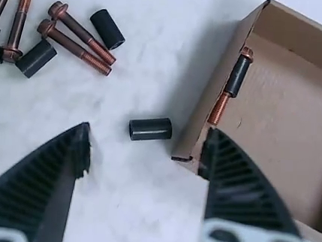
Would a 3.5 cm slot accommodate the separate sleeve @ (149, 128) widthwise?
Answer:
yes
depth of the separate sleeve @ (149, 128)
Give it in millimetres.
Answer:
Maybe 281 mm.
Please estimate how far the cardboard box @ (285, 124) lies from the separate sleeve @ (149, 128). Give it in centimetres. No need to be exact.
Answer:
Roughly 13 cm in a straight line.
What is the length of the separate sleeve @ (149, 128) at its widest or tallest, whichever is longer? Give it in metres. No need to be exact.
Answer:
My estimate is 0.04 m.
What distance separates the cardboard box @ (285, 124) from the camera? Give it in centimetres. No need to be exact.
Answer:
Roughly 30 cm from the viewpoint.
